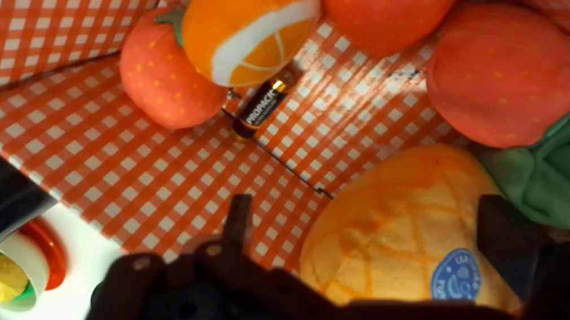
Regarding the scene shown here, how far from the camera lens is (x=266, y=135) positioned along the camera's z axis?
0.799ft

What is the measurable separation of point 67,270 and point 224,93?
265mm

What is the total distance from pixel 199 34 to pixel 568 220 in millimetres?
157

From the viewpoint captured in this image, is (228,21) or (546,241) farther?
(228,21)

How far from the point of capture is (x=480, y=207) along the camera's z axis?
156 mm

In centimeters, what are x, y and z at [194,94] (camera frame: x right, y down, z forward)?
(-4.4, -3.2, 20.0)

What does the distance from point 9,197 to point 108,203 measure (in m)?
0.086

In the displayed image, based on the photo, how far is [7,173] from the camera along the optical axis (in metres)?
0.224

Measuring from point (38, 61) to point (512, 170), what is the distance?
214 millimetres

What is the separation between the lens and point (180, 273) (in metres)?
0.113

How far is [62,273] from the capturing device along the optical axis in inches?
14.38

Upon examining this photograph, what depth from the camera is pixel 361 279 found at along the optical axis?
14.6 cm

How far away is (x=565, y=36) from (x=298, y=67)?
0.115m

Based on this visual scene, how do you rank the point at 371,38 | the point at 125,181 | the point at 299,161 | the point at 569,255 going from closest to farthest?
the point at 569,255
the point at 371,38
the point at 125,181
the point at 299,161

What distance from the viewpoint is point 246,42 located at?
0.164 metres

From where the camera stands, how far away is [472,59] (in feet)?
0.506

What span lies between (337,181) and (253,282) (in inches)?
6.05

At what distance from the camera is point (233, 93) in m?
0.237

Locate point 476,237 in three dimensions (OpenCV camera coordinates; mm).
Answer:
(70, 28, 153)

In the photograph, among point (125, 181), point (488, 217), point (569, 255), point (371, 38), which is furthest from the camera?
point (125, 181)

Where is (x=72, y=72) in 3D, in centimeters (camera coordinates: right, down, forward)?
(-11.1, -4.6, 21.4)
